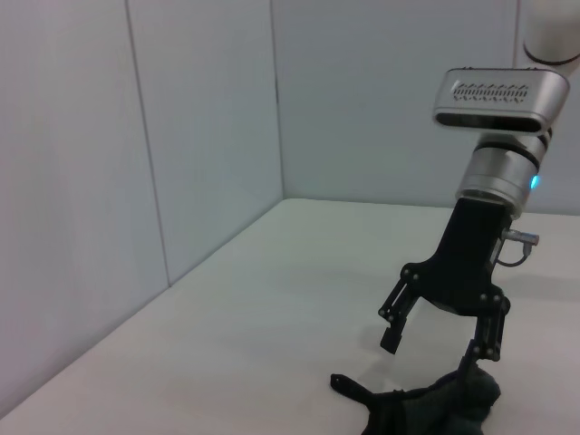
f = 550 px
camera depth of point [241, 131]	90.6 cm
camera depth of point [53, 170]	55.6 cm
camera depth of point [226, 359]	58.4 cm
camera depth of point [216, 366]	57.3 cm
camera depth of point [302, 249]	84.6 cm
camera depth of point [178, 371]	57.1 cm
